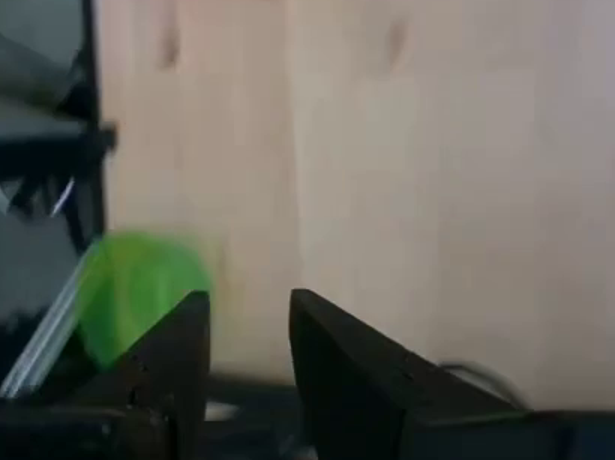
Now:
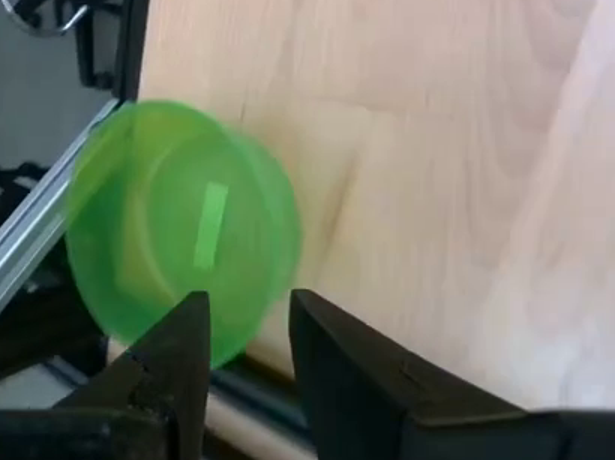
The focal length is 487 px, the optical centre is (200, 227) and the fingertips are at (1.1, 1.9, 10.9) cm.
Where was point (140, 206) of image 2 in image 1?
[123, 304]
